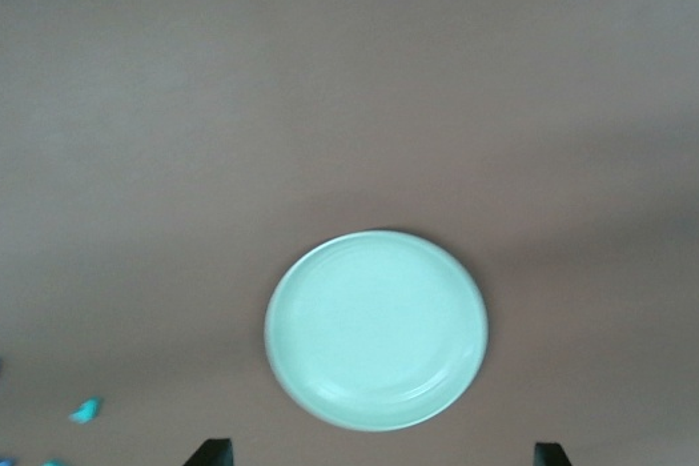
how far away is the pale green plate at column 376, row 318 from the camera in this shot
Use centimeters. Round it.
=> 49
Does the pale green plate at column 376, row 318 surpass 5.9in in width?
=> Yes
